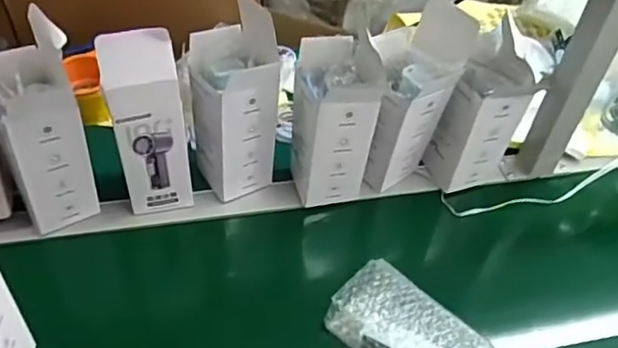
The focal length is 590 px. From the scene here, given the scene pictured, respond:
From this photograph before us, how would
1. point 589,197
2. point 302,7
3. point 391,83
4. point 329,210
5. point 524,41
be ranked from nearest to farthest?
point 391,83
point 329,210
point 524,41
point 589,197
point 302,7

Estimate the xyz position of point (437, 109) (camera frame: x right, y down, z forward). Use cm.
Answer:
(15.0, -7.5, 68.8)

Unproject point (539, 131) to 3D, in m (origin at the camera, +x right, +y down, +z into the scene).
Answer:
(0.299, -0.055, 0.764)

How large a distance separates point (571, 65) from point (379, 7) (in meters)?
1.139

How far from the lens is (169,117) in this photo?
61.9 cm

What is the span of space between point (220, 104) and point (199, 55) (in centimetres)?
6.4

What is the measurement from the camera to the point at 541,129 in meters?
0.763

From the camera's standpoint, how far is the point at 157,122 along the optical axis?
0.617 metres

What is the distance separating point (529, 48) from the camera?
882 mm

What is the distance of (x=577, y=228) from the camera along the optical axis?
3.354ft

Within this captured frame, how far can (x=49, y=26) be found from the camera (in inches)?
21.42

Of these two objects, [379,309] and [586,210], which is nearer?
[379,309]

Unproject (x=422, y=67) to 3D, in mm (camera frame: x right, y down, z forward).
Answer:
(128, -120, 662)

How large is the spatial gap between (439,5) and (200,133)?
309 mm

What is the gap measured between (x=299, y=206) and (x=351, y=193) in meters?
0.068

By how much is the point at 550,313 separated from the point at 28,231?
1.055 metres

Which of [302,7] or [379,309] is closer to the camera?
[379,309]

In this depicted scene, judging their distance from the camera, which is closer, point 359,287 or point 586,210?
point 359,287

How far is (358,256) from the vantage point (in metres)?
0.850

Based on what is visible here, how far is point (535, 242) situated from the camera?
1.022 meters

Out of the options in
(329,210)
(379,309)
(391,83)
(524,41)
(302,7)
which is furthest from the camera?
(302,7)

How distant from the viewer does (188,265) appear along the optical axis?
2.687 ft

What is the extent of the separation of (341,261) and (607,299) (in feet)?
2.251
